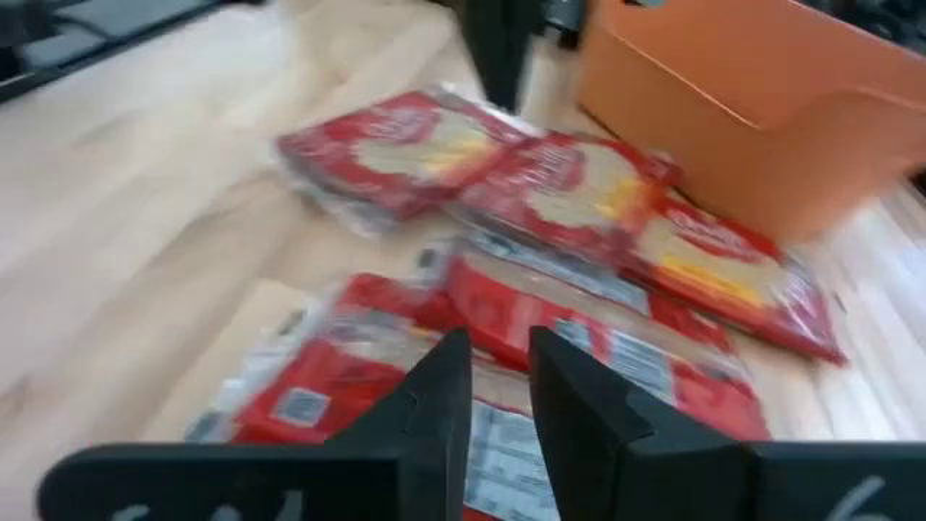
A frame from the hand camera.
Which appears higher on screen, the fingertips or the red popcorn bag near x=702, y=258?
the red popcorn bag near x=702, y=258
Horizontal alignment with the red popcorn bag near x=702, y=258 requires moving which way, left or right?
right
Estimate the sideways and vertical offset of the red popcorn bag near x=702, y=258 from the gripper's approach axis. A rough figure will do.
right: 6 inches and down: 2 inches
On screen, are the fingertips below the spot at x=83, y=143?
yes
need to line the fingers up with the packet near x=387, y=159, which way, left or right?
left
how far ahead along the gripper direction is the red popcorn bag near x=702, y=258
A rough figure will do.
approx. 7 inches
